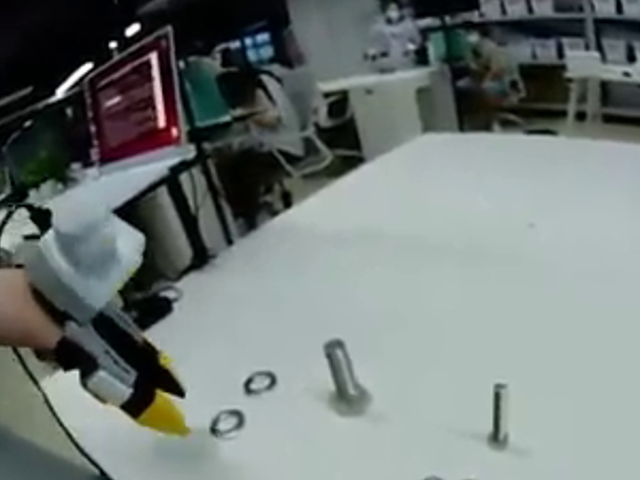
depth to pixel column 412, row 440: 13 inches
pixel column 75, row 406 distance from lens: 19 inches
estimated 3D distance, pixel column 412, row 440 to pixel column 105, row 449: 12 inches
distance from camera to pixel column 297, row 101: 106 inches
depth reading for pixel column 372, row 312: 20 inches
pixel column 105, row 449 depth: 15 inches
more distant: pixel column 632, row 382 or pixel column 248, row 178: pixel column 248, row 178
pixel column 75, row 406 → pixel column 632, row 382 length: 24 inches
